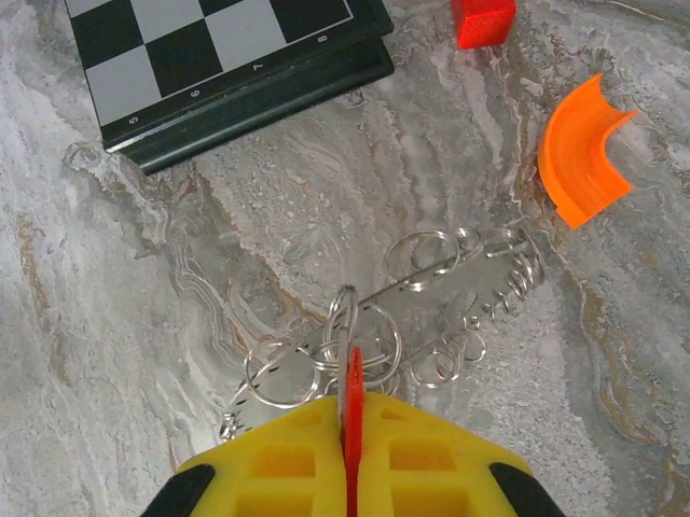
Do you think the surface at column 74, row 54 or the surface at column 336, row 175 is closer to the camera? Answer: I'd say the surface at column 336, row 175.
Do you think the surface at column 357, row 67 or the surface at column 67, row 106 is closer to the camera? Answer: I'd say the surface at column 357, row 67.
Do you think the surface at column 398, row 29 or the surface at column 543, row 335 is closer to the camera? Answer: I'd say the surface at column 543, row 335.
At what distance from the camera does the surface at column 576, row 501 appear? No need to be exact. Answer: Depth: 22 centimetres.
Length of the straight line joining the surface at column 576, row 501 and the surface at column 543, row 335? No need to be exact. Answer: 9 centimetres
